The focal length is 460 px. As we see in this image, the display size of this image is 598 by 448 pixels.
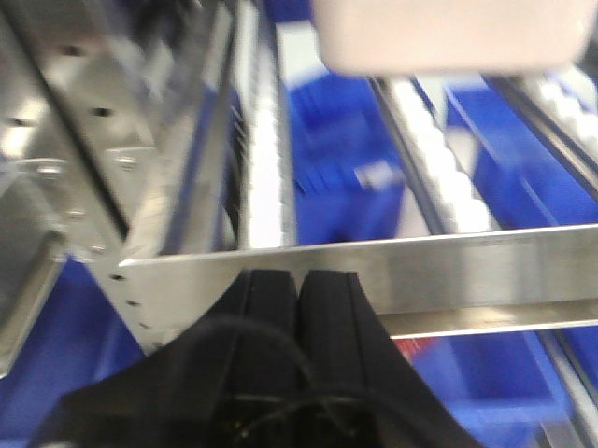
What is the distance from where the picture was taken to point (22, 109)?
32.5 cm

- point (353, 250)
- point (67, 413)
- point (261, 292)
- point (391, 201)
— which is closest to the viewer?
point (67, 413)

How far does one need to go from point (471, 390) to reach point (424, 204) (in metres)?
0.562

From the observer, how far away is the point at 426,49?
46.8 centimetres

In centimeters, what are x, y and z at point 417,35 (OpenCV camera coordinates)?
(12.6, -16.7, 46.0)

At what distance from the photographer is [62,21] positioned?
28.4 centimetres

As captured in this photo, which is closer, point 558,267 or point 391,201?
point 558,267

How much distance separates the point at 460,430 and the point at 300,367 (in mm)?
26

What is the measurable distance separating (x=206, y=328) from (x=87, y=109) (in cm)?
29.4

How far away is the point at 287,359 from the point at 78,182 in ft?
1.144

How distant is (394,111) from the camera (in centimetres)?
46.6

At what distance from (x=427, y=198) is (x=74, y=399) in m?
0.325

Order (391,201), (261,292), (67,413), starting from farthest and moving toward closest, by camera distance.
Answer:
(391,201) > (261,292) > (67,413)

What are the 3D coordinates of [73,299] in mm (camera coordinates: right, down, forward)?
(-444, 195, 963)

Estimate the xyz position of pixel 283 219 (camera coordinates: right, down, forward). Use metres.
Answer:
(-0.004, 0.011, 0.334)

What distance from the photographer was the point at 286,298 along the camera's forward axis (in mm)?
101

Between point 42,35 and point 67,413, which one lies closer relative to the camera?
point 67,413

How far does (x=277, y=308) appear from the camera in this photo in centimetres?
9.7

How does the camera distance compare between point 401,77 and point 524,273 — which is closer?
point 524,273

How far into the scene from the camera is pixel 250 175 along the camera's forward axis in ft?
1.233

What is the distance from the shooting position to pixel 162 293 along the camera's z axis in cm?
28.3

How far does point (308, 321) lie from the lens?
0.299ft

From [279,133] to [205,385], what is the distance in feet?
1.262
